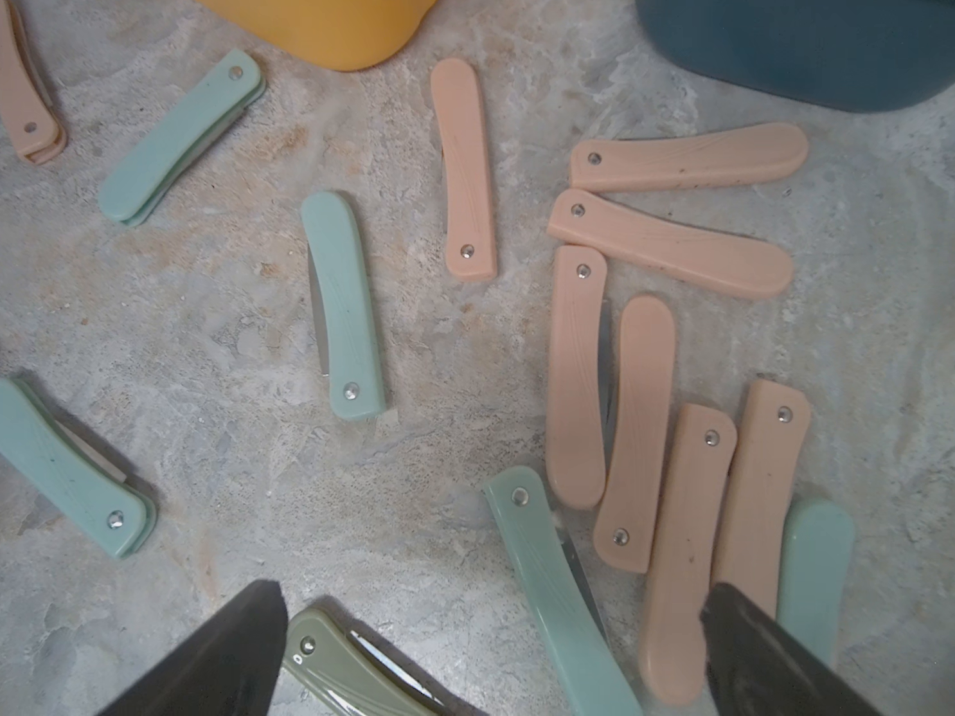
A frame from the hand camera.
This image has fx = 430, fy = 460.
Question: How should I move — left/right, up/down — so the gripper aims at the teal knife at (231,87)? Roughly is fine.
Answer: 130 millimeters to the left, then 101 millimeters up

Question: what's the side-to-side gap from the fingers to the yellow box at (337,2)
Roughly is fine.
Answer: 63 millimeters to the left

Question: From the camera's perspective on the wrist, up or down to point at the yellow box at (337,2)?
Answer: up

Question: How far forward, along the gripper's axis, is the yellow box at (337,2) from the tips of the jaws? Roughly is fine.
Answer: about 150 millimeters

